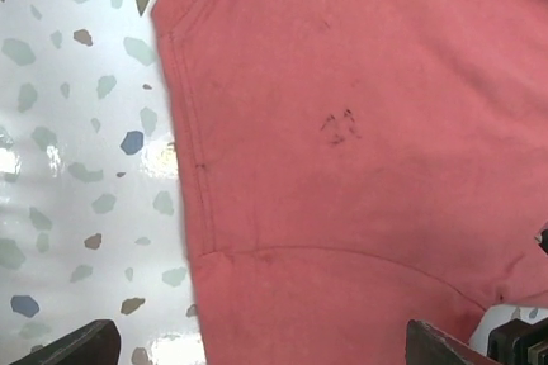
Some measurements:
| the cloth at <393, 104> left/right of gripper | right |
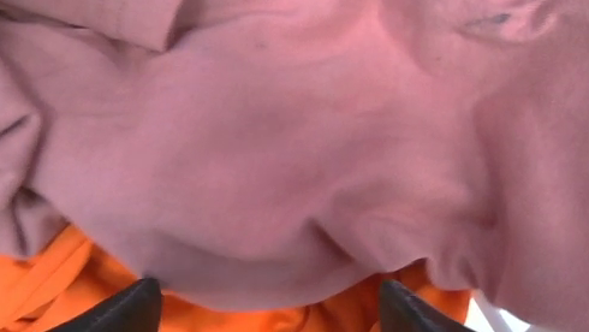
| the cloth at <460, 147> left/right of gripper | right |
